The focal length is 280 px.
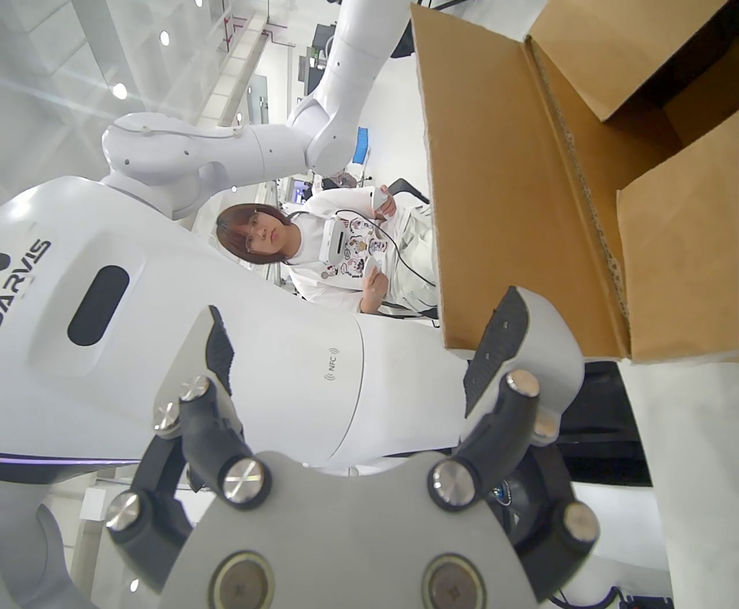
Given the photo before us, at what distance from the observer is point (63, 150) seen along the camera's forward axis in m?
3.222

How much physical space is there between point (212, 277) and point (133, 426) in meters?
0.150

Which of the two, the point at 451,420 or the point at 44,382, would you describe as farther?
the point at 451,420

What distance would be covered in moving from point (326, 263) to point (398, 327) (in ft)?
1.774

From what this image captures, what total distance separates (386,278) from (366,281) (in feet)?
0.233

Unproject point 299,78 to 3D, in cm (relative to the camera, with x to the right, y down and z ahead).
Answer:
(-102.3, -420.9, 520.5)

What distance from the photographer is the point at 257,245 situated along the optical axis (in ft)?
2.729

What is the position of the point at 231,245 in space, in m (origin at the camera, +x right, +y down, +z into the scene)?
(-0.364, -0.148, 0.827)

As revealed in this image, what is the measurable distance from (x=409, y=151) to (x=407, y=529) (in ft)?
10.218

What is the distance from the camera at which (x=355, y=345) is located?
0.352 metres

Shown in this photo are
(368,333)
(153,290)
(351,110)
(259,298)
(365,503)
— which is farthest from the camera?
(351,110)

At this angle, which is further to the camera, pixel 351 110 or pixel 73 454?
pixel 351 110

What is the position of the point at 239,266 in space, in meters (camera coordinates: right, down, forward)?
(-0.137, -0.034, 0.334)

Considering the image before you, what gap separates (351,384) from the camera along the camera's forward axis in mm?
326

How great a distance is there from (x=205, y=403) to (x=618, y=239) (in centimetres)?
23.8

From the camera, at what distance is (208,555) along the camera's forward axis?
0.156 feet

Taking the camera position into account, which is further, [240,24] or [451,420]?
[240,24]

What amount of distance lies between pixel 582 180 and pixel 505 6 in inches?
79.58

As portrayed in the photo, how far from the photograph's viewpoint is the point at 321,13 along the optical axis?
463.3 centimetres

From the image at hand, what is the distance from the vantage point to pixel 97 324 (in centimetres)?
21.9

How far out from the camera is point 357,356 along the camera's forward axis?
343 millimetres

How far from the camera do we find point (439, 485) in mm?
54

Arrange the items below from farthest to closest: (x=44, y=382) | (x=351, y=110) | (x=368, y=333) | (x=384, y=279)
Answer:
(x=384, y=279), (x=351, y=110), (x=368, y=333), (x=44, y=382)
